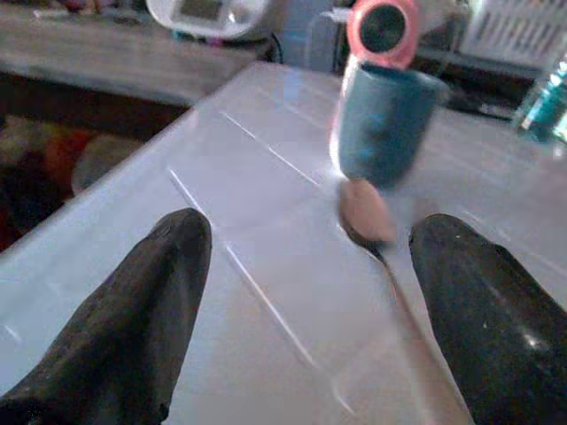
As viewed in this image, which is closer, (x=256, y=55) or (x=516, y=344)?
(x=516, y=344)

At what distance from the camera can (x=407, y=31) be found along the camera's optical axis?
603 millimetres

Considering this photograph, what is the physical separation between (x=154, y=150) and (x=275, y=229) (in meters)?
0.14

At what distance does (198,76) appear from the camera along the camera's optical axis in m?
0.52

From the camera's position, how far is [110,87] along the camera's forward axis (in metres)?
0.46

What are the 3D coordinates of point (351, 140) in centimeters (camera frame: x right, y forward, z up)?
(5.1, 27.3, 5.2)

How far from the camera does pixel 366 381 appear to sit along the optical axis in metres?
0.14

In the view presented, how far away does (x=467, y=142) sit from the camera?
438mm

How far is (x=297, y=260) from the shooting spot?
20.0 cm

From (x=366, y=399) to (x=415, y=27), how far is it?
2.079ft

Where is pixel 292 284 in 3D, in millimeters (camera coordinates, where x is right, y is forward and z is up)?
(5, 182, -39)

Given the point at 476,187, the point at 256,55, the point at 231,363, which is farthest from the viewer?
the point at 256,55

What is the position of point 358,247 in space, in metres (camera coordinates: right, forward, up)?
(0.045, 0.217, -0.024)

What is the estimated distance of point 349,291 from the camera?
183 millimetres

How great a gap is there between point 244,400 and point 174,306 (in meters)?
0.08

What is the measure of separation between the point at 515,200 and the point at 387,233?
0.15m

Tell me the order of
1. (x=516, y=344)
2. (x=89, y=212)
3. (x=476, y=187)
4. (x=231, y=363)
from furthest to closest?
(x=476, y=187), (x=89, y=212), (x=231, y=363), (x=516, y=344)

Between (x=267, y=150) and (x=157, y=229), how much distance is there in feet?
0.83

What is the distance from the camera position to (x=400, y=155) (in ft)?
0.89

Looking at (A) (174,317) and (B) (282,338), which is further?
(B) (282,338)

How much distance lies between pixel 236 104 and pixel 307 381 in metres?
0.35

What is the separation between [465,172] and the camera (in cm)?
35.0
